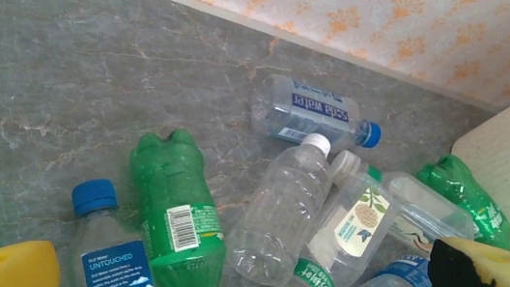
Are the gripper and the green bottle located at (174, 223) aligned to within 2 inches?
no
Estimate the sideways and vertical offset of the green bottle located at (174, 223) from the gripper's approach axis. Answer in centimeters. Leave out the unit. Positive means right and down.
(-4.7, 11.5)
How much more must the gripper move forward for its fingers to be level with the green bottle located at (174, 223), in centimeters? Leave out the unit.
14.2
